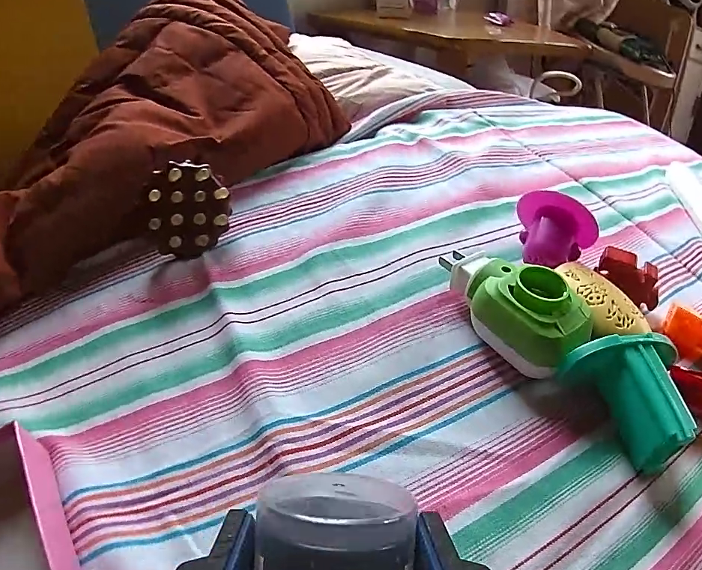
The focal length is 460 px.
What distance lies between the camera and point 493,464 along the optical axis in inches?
7.06

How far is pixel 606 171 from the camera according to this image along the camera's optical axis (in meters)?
0.411

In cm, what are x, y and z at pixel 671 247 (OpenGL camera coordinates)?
(26.3, 4.9, -31.7)

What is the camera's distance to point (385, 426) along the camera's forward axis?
19.4 cm

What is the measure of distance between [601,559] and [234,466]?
0.527 ft

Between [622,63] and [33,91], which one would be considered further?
[622,63]

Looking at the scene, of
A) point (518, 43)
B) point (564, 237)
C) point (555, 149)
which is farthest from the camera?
point (518, 43)

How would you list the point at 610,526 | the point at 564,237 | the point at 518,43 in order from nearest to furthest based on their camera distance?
the point at 610,526 < the point at 564,237 < the point at 518,43

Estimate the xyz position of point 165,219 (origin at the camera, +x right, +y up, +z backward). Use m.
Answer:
(-0.111, 0.044, -0.267)

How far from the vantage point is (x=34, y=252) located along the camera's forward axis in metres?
0.263

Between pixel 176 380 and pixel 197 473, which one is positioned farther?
pixel 176 380

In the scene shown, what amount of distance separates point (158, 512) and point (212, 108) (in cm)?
32.6

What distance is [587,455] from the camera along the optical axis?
18.1cm

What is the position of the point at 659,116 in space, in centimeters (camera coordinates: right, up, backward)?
(132.7, 83.9, -160.9)

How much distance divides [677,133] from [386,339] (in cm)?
225.6

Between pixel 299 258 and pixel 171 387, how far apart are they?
11.5cm

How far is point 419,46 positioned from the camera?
0.837m

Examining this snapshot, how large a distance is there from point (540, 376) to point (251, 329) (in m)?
0.149

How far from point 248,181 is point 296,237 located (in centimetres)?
9.4

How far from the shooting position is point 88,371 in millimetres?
220

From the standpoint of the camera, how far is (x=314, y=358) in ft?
0.741

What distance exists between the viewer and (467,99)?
0.517 m

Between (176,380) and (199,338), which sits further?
(199,338)
